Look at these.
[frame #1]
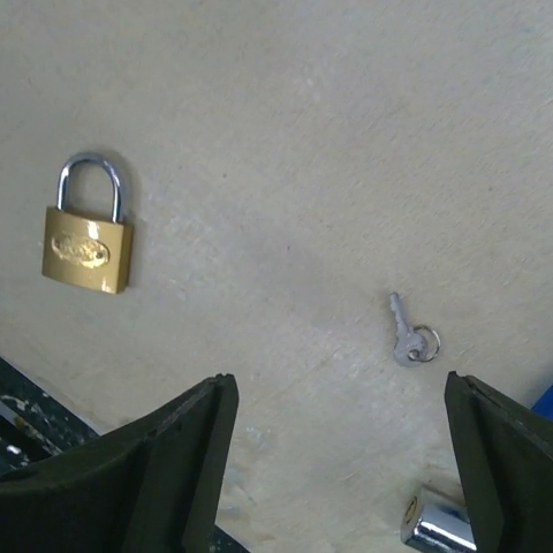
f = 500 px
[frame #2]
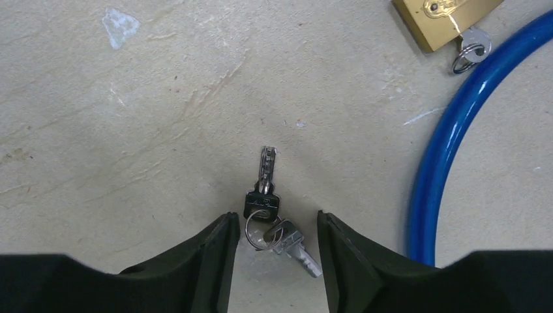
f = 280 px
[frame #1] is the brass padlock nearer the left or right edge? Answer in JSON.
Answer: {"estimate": "left"}
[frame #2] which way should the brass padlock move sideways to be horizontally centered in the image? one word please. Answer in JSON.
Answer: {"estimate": "left"}
